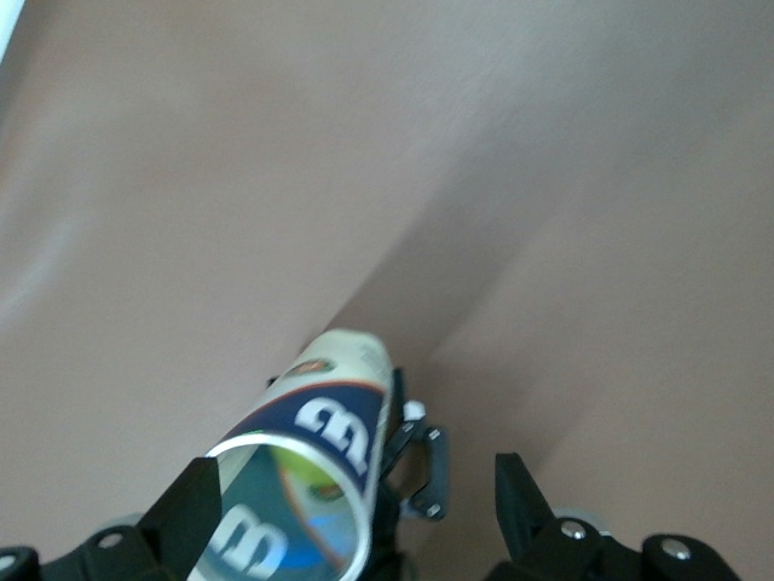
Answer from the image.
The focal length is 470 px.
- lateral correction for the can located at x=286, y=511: Left.
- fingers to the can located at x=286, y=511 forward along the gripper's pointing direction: 1 centimetre.
